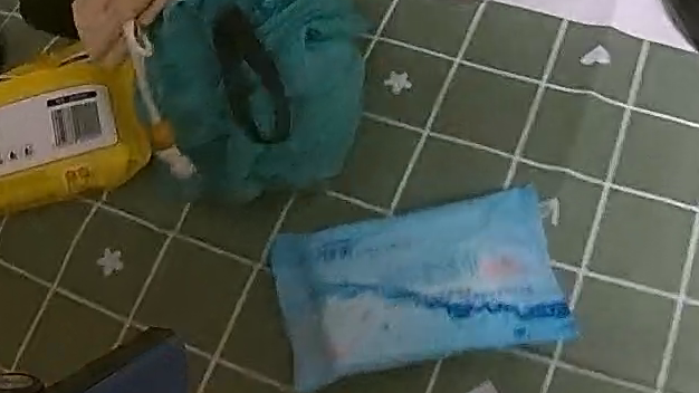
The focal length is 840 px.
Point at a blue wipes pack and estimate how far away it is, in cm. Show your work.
Position in the image: (448, 279)
Edge pixels: (282, 316), (549, 261)
Size in pixels = √((549 − 282)² + (316 − 261)²) = 273 px
Actual size ≈ 11.9 cm
Distance = focal length × actual size / size in pixels = 840 × 11.9 / 273 = 36.6 cm
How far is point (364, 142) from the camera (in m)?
0.410
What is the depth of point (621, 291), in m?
0.364
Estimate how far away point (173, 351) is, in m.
0.124
